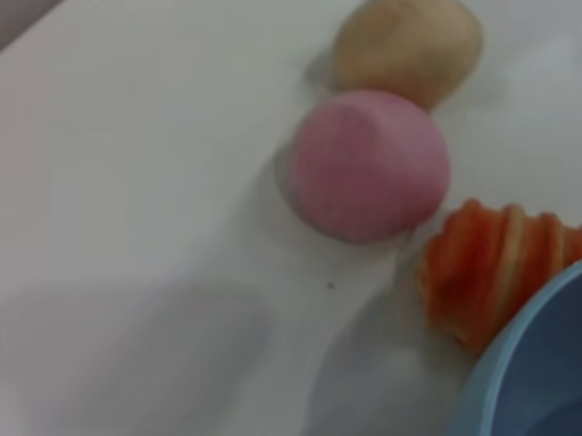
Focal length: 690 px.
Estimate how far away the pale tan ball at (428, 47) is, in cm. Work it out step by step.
Actual size ≈ 6.0 cm
Edge pixels: (341, 27), (479, 59)
Size in the image = √((479 - 341)² + (59 - 27)²) = 142 px
Distance from the camera = focal length × actual size / size in the image = 690 × 6.0 / 142 = 29.2 cm
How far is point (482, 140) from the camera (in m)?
0.31
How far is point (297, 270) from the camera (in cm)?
27.6
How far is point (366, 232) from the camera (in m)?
0.26
